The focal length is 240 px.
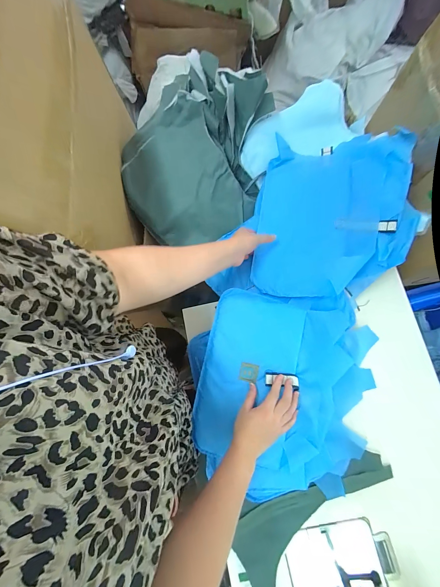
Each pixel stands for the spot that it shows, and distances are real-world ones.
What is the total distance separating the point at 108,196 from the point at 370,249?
3.138ft

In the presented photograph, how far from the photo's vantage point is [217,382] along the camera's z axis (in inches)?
19.10

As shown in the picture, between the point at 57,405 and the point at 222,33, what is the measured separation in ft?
4.821

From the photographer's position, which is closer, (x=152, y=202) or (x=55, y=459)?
(x=55, y=459)

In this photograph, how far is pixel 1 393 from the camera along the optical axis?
147 mm

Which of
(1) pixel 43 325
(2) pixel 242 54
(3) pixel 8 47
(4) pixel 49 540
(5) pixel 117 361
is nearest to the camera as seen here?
(4) pixel 49 540

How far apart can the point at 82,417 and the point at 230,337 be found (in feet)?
1.126

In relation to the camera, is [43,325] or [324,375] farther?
[324,375]

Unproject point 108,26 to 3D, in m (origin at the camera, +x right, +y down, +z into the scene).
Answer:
(-0.512, -1.229, 1.087)

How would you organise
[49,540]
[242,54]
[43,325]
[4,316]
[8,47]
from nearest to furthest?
[49,540]
[4,316]
[43,325]
[8,47]
[242,54]

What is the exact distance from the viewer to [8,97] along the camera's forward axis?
62.8cm

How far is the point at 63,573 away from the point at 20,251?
233 millimetres

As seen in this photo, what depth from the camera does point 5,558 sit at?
0.443 feet

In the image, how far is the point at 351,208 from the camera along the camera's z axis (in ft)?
1.696

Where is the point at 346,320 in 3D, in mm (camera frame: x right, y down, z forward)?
(275, 59, 515)

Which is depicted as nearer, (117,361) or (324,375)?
(117,361)

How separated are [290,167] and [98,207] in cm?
79.2

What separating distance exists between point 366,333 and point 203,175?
1.744ft

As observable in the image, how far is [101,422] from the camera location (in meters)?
0.202

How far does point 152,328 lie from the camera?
54.5 centimetres

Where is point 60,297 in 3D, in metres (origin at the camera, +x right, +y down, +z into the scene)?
(-0.149, 0.004, 0.220)

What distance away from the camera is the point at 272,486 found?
45.6 centimetres

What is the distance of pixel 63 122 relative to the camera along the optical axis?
710 millimetres
